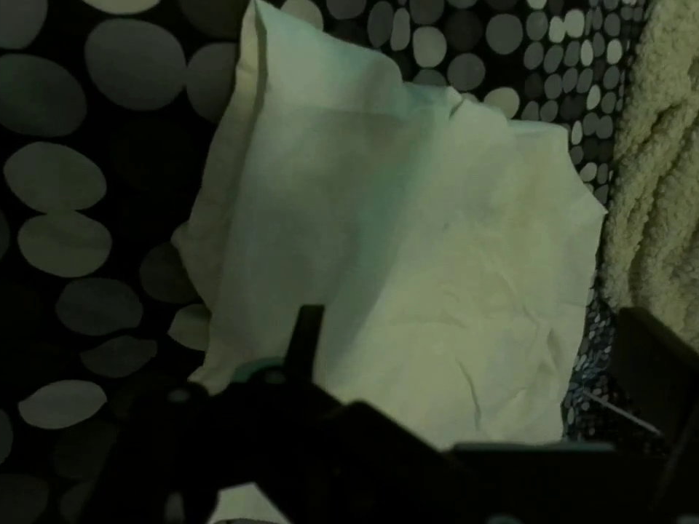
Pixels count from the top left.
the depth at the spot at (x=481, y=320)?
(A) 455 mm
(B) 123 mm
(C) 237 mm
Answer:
(A) 455 mm
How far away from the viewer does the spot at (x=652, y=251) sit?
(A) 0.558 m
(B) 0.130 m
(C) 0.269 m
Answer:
(A) 0.558 m
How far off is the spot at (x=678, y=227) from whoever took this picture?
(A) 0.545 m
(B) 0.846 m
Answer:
(A) 0.545 m
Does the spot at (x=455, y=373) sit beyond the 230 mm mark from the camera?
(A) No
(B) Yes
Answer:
(B) Yes
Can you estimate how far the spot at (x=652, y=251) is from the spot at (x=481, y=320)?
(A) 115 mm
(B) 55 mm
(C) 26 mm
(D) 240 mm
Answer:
(D) 240 mm
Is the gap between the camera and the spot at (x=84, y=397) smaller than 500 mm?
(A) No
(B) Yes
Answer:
(B) Yes
